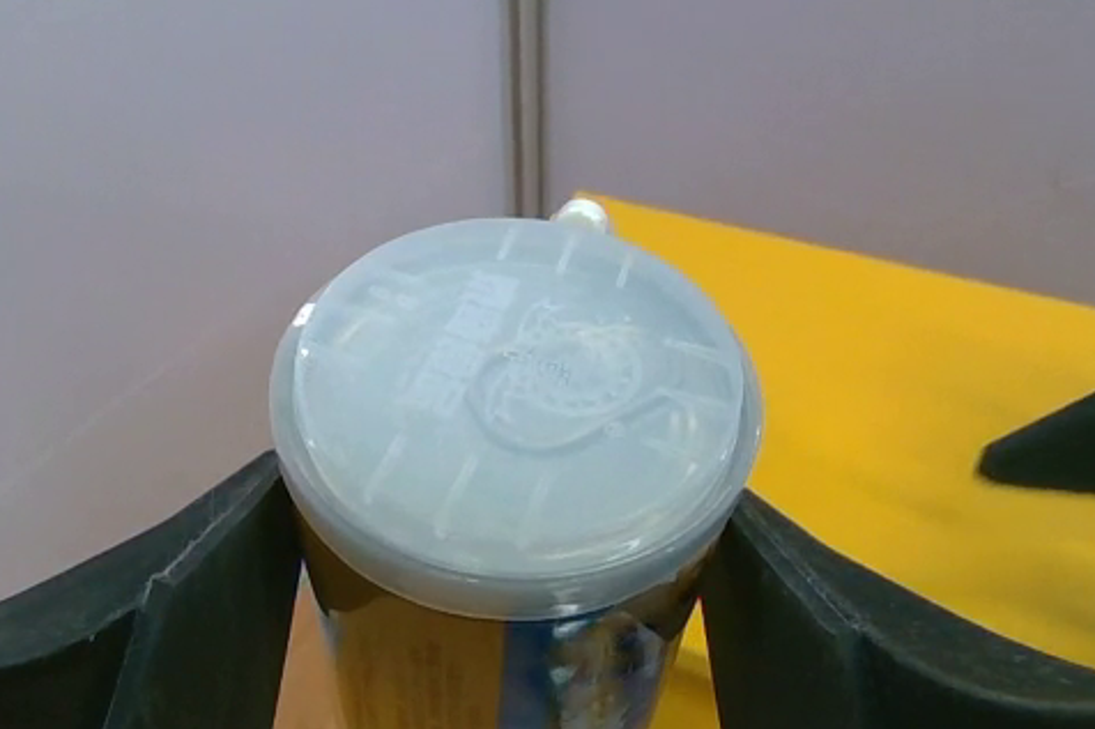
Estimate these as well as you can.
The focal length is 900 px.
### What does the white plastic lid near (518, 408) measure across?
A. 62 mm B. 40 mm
A

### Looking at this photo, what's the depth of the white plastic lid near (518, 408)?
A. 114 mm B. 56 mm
A

